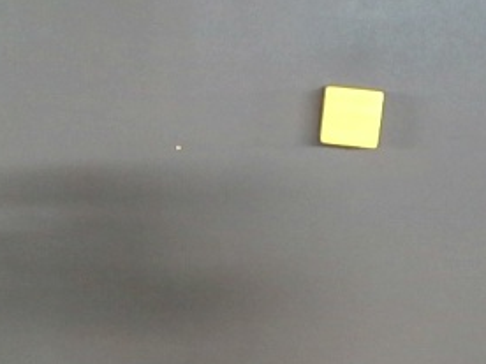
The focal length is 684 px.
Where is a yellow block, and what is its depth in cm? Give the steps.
Location: (353, 116)
Opposite edges: (319, 114), (383, 121)
Span in pixels = √((383 - 319)² + (121 - 114)²) = 64 px
Physical span ≈ 5.6 cm
Depth = focal length × physical span / span in pixels = 684 × 5.6 / 64 = 59.8 cm
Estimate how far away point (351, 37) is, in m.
0.61
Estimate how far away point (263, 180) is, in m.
0.64
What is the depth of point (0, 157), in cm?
64.4
